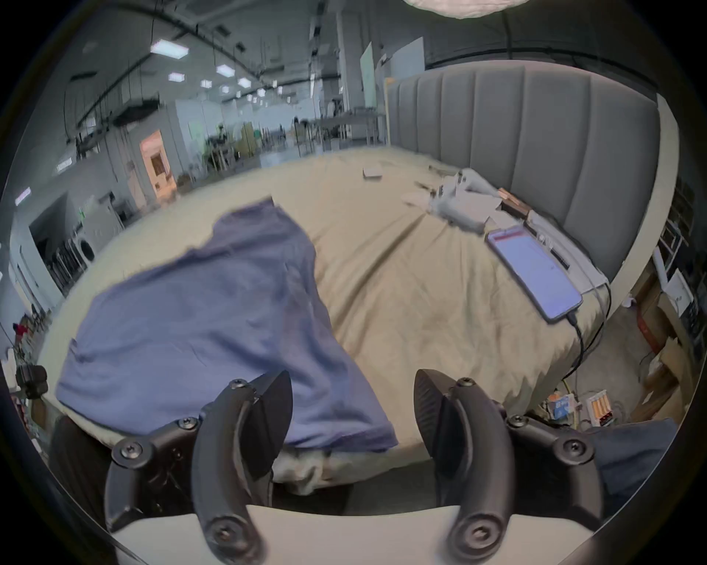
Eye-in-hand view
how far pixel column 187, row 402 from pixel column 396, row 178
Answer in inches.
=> I'd say 22.5 in.
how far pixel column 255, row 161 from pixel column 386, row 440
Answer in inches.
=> I'd say 254.9 in.
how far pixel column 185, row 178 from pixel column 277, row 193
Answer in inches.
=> I'd say 291.6 in.
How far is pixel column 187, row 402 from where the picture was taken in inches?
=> It's roughly 4.2 in from the lens.
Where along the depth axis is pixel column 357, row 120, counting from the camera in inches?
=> I'd estimate 99.7 in.
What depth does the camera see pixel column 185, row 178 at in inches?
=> Estimated at 186.2 in.
